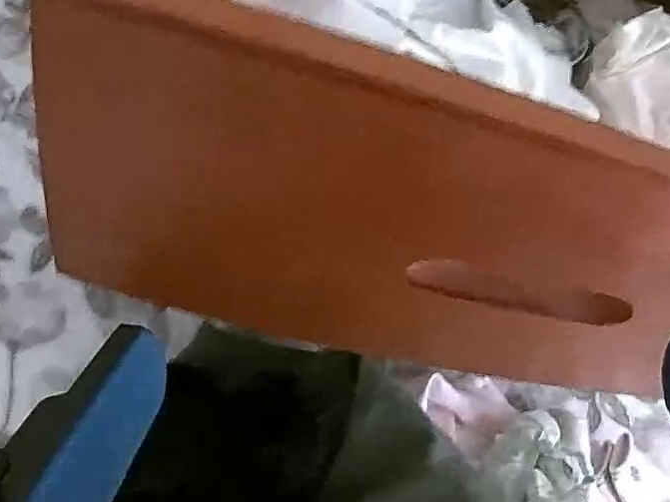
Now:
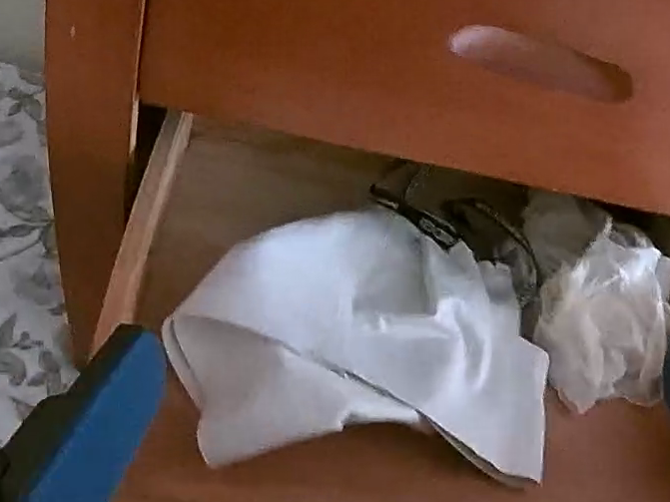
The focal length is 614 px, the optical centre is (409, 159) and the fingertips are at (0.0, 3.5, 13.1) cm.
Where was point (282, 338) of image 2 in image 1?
out of view
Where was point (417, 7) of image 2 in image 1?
out of view
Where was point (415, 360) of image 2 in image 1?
[472, 63]
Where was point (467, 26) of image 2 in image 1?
out of view
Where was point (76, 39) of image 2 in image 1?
out of view
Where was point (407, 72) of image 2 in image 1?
out of view
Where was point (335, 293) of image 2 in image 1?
out of view
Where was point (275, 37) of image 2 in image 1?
out of view
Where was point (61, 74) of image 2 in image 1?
out of view
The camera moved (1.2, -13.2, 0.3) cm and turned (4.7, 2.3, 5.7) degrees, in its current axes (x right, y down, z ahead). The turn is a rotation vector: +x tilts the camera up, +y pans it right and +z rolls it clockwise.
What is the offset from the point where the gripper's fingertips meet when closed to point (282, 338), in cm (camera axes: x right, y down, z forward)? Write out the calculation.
Match in image 1: out of view, so can't triangulate
Estimated depth ≈ 26.5 cm
Right of the camera ≈ -5.7 cm
Down from the camera ≈ 8.1 cm
Offset = (right, down, depth) − fingertips = (-5.7, 8.1, 26.5) − (0.0, 3.5, 13.1) = (-5.7, 4.6, 13.4) cm
Would closing now pinch that exact spot? no
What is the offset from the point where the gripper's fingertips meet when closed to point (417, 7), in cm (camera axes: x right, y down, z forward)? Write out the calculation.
Match in image 1: out of view, so can't triangulate
Estimated depth ≈ 26.3 cm
Right of the camera ≈ 0.4 cm
Down from the camera ≈ -6.7 cm
Offset = (right, down, depth) − fingertips = (0.4, -6.7, 26.3) − (0.0, 3.5, 13.1) = (0.4, -10.2, 13.2) cm
Would closing now pinch that exact spot? no
